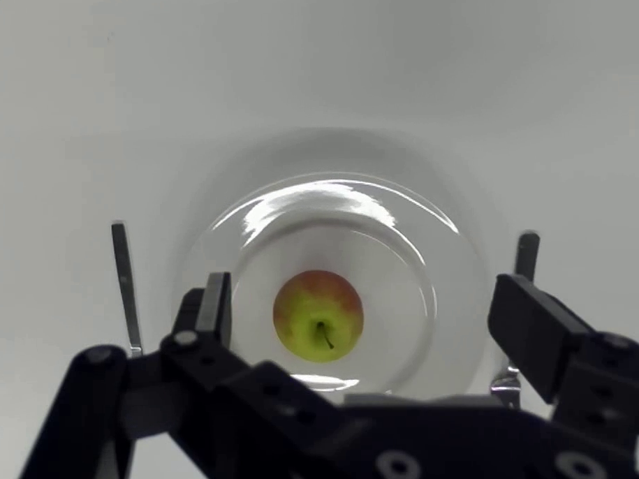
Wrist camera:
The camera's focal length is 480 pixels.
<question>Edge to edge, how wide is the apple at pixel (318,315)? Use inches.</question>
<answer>2.5 inches</answer>
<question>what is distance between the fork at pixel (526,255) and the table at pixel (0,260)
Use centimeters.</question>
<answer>43.9 centimeters</answer>
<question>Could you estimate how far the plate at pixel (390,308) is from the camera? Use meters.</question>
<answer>0.398 meters</answer>
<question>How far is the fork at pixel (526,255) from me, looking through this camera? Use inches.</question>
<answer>15.3 inches</answer>
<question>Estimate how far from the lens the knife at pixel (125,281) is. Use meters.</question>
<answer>0.406 meters</answer>
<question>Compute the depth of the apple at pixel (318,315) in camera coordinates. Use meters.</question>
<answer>0.333 meters</answer>
